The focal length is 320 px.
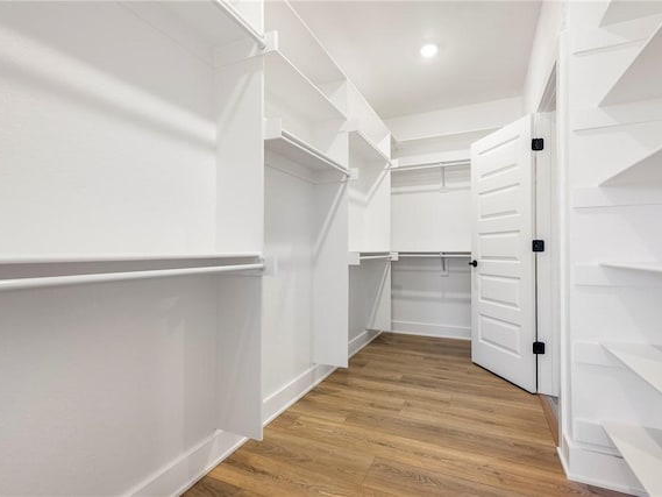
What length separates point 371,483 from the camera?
141cm

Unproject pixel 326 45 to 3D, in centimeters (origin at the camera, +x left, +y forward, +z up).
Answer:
(3, 265, 167)

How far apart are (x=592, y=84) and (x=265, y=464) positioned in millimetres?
2339

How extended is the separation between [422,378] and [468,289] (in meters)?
1.43

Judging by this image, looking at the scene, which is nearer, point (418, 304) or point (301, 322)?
point (301, 322)

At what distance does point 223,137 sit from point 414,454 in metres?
1.80

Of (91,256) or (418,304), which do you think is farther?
(418,304)

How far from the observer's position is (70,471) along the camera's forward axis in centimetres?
104

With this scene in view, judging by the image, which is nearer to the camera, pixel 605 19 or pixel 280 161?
pixel 605 19

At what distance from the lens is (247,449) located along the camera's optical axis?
5.54 feet

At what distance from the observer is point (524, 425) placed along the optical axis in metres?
1.83

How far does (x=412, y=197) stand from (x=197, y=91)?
285 centimetres

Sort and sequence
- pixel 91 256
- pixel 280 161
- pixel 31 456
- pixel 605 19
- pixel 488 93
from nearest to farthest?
1. pixel 91 256
2. pixel 31 456
3. pixel 605 19
4. pixel 280 161
5. pixel 488 93

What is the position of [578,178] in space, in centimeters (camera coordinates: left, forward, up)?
(-115, 142, 32)

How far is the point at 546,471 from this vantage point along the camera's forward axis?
1438 millimetres

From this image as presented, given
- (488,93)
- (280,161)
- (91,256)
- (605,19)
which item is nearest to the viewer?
(91,256)

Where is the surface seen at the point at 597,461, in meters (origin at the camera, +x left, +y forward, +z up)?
(-1.18, 1.36, -0.94)

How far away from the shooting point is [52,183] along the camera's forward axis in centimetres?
98

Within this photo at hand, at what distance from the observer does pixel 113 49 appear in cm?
113

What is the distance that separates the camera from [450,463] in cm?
151

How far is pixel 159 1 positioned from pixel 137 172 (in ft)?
2.08

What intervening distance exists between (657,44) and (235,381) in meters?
1.98

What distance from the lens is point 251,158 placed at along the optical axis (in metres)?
1.42
